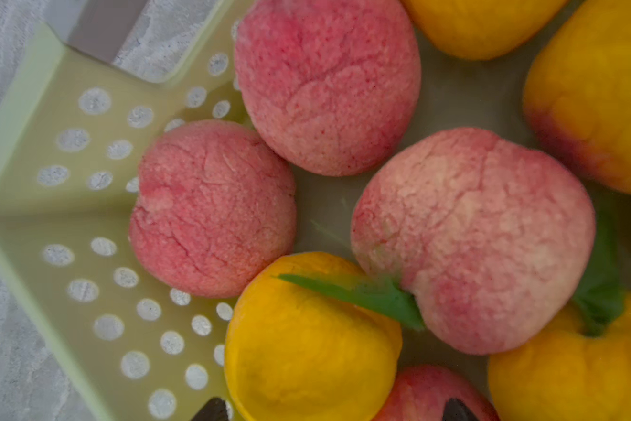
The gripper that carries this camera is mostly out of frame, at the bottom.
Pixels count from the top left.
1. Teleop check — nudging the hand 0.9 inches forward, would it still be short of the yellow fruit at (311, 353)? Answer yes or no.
No
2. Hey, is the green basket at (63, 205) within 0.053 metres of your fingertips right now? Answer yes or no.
No
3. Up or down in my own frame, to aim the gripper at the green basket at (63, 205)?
Up
